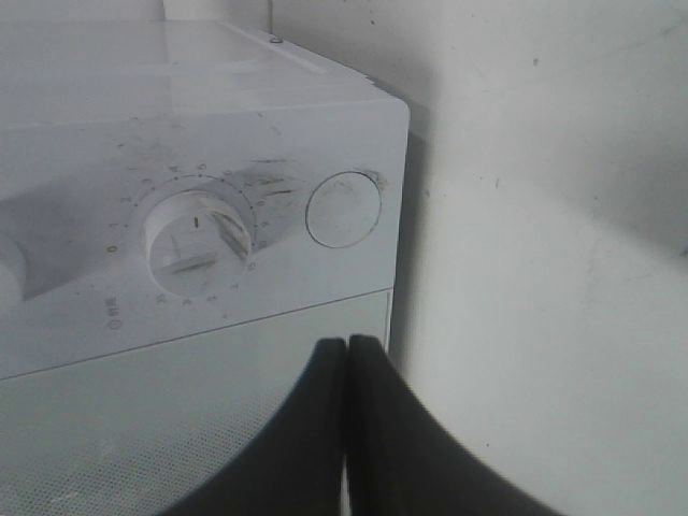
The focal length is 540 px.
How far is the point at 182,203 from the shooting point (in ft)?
0.617

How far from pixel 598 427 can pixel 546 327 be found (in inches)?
1.39

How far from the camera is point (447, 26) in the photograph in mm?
223

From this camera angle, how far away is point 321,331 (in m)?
0.251

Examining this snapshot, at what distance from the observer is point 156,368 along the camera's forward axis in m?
0.222

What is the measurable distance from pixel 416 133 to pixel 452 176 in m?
0.033

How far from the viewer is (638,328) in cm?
15.8

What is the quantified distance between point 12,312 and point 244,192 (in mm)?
89

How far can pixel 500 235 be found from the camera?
0.209 m

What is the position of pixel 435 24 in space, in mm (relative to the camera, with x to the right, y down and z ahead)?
(39, -91, 231)

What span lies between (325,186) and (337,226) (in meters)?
0.020

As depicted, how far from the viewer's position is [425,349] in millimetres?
273

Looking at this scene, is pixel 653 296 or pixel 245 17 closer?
pixel 653 296

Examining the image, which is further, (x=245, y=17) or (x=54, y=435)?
(x=245, y=17)

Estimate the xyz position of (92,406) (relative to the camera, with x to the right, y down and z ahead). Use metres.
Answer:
(-0.100, 0.068, 0.217)

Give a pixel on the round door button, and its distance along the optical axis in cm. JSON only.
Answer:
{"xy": [345, 208], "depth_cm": 22.7}

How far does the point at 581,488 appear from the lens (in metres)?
0.188

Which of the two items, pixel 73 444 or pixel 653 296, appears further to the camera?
pixel 73 444
